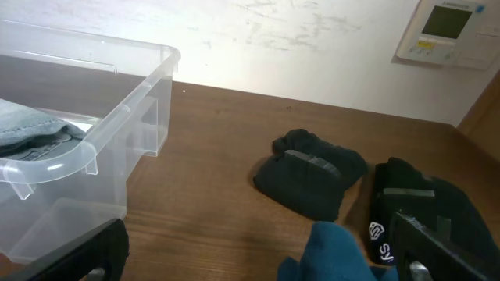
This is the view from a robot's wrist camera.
Lining the jaws up with the blue garment at (332, 261) requires a translation of 5.2 cm right and 6.1 cm down.
Along the tool axis, the blue garment at (332, 261) sits beyond the tool tip by 3.9 cm.
